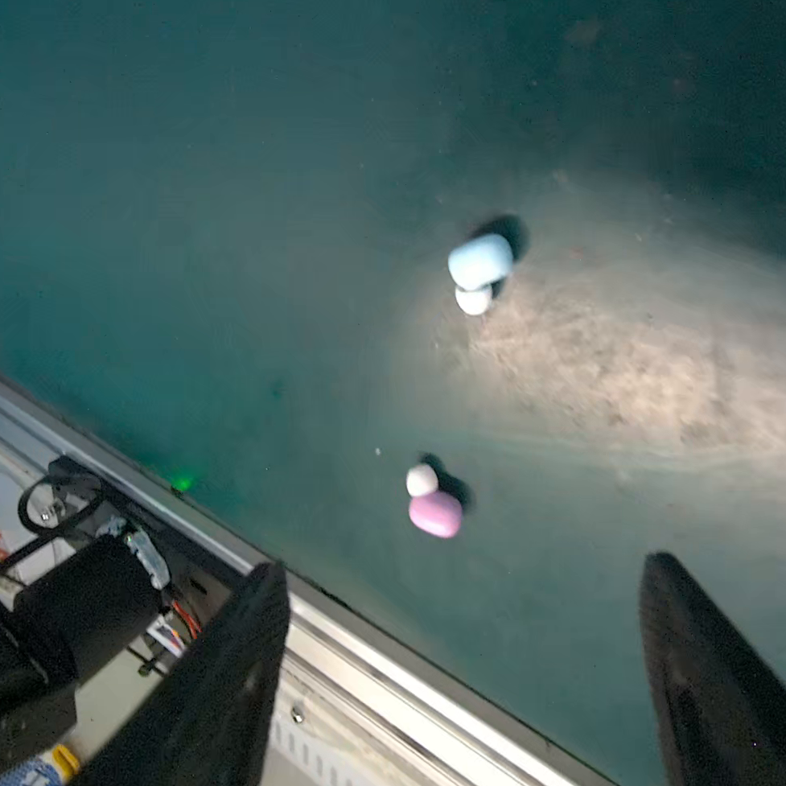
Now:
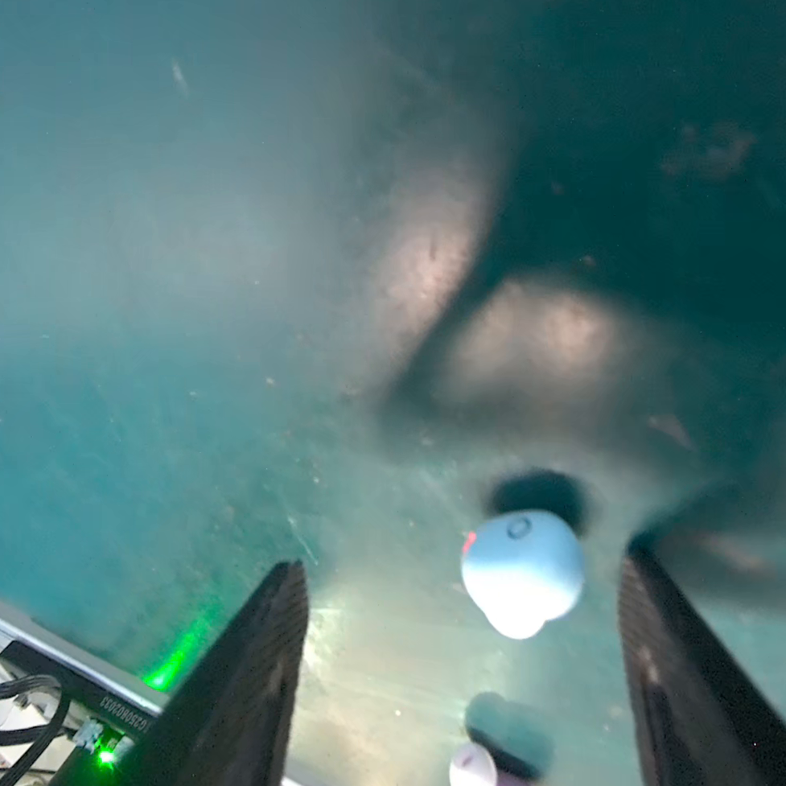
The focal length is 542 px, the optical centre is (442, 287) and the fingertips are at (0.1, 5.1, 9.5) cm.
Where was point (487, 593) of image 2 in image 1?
[455, 289]
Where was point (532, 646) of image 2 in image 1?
[477, 359]
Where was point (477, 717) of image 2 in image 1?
[433, 439]
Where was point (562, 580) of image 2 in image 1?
[498, 259]
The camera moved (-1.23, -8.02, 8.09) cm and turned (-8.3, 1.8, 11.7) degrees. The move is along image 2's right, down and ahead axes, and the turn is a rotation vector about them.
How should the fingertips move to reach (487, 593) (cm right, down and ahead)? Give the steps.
Same point in image 1: (455, 289)
Lens distortion: small
Without the rotation = (455, 289) rotated by (8.3, -1.8, -11.7) degrees = (430, 210)
Shift in y = 210 - 593 = -383 px
Pixels from centre = 210 - 287 = -77 px
Depth = (focal length * move down - pixels from centre * move ahead) / shift = (542 * (-8.02) - (-77) * 8.09) / (-383) = (-4346.84 - (-622.93)) / (-383) = -3723.91 / (-383) = 9.7 cm
Right of the camera ≈ 0.8 cm
Down from the camera ≈ 5.1 cm
Offset = (right, down, depth) - fingertips = (0.8, 5.1, 9.7) - (0.1, 5.1, 9.5) = (0.7, 0.0, 0.2) cm
If I closed now, would that point be between the fingertips? yes
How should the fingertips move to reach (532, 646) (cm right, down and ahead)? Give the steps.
Same point in image 1: (477, 359)
Lens distortion: small
Without the rotation = (477, 359) rotated by (8.3, -1.8, -11.7) degrees = (466, 274)
Shift in y = 274 - 646 = -372 px
Pixels from centre = 274 - 287 = -13 px
Depth = (focal length * move down - pixels from centre * move ahead) / shift = (542 * (-8.02) - (-13) * 8.09) / (-372) = (-4346.84 - (-105.17)) / (-372) = -4241.67 / (-372) = 11.4 cm
Right of the camera ≈ 1.9 cm
Down from the camera ≈ 7.1 cm
Offset = (right, down, depth) - fingertips = (1.9, 7.1, 11.4) - (0.1, 5.1, 9.5) = (1.8, 2.0, 1.9) cm
If I closed now, would that point be between the fingertips? no
